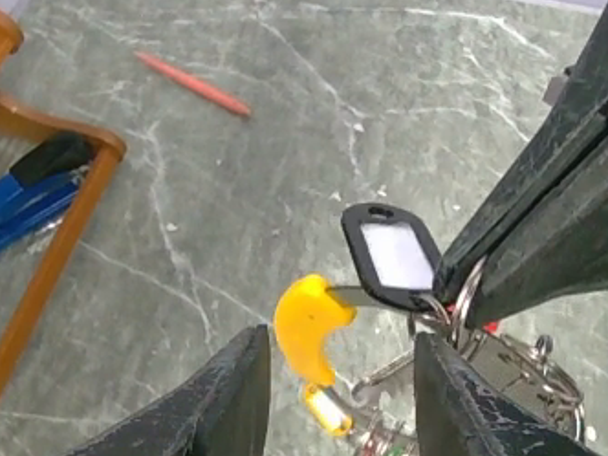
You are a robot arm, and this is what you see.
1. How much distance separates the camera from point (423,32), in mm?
727 mm.
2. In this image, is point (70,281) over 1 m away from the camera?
No.
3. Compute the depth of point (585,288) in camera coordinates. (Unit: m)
0.16 m.
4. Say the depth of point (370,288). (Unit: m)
0.16 m.
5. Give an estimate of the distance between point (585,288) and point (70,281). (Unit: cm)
54 cm.
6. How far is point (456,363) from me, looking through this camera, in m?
0.12 m.
